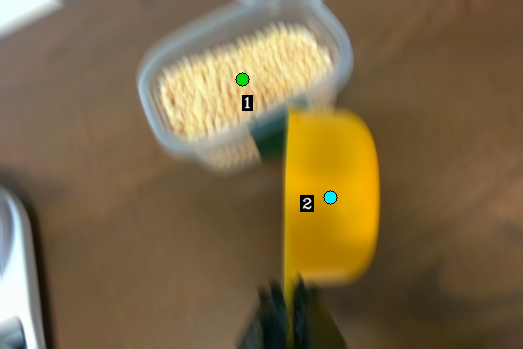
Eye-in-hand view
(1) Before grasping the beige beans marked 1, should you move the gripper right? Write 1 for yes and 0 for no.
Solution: 0
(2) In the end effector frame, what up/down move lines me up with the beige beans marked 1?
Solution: 3.7 centimetres up
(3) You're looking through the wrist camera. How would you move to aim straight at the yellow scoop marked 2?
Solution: 1.5 centimetres right, then 2.8 centimetres up
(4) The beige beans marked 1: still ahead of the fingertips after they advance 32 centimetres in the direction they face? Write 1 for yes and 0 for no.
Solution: 0
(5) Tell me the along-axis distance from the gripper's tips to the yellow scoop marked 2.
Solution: 2.2 centimetres
